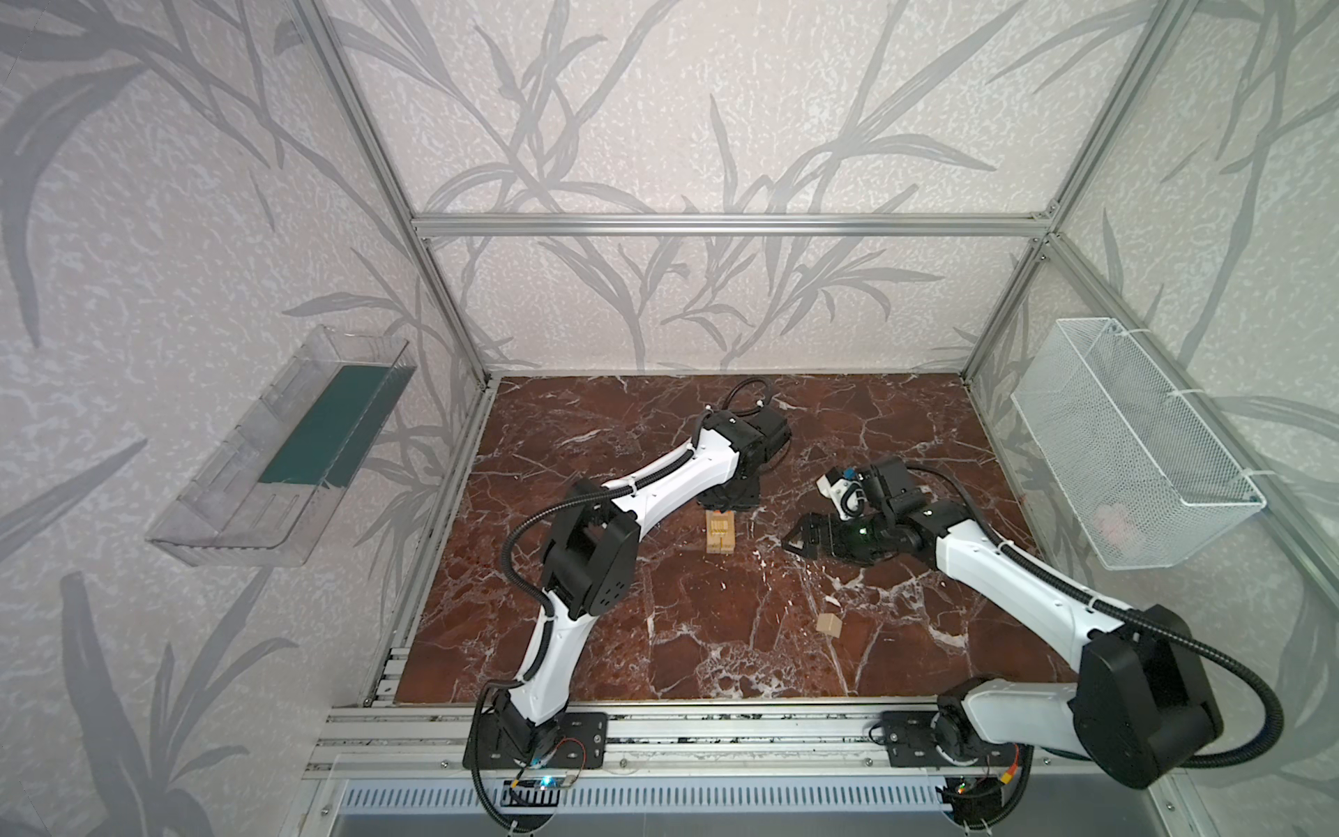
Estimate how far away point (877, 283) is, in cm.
110.6
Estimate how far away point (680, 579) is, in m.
0.92
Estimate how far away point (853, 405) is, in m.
1.19
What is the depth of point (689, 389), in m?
1.22
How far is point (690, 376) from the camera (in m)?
1.24
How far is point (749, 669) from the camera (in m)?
0.82
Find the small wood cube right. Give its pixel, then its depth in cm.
(829, 623), 85.0 cm
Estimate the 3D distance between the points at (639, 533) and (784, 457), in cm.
33.5
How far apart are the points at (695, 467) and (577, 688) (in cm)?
45.2
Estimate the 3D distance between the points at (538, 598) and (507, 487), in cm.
54.6
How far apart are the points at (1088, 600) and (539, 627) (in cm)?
56.2
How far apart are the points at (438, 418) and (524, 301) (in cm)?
31.4
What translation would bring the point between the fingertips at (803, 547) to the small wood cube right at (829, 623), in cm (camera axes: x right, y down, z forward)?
4.4, 12.7, 0.7
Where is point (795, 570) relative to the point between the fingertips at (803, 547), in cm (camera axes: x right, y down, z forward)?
0.1, 6.1, 8.4
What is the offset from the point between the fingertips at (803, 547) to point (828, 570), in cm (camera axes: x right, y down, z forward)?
6.2, 6.3, 8.4
